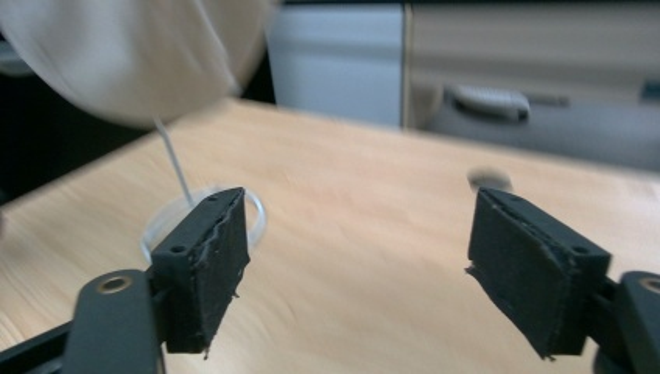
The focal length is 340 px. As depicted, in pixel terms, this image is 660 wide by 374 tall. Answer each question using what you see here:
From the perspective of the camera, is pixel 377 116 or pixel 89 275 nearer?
pixel 89 275

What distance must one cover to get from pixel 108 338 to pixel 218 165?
0.482 metres

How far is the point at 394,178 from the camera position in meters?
0.443

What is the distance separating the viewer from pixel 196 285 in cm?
6.7

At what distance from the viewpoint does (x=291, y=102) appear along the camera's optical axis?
172.6 cm

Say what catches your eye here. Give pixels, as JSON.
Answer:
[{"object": "cap", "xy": [133, 53]}]

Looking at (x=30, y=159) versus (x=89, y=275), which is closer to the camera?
(x=89, y=275)

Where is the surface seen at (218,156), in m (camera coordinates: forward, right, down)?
(0.536, -0.175, -0.048)

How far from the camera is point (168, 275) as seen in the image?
0.215ft

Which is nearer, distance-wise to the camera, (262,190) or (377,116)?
(262,190)

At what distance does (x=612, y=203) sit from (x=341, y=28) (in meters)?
1.279

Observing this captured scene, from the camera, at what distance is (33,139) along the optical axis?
3.913 feet

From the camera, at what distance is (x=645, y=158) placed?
144.2 centimetres

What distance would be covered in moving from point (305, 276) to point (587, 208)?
0.313 metres

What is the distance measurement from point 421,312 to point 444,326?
0.021 metres

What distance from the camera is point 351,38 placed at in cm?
142.5

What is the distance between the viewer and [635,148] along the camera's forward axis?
1506 mm

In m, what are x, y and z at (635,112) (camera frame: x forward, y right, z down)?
(1.771, 1.615, -0.388)
